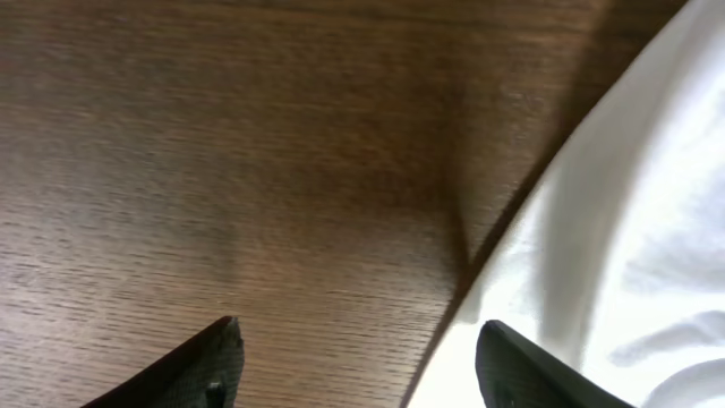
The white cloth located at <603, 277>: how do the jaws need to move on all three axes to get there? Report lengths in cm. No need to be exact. For the jaws to reach the white cloth located at <603, 277>, they need to travel 7 centimetres to the right, 1 centimetre up and 1 centimetre forward.
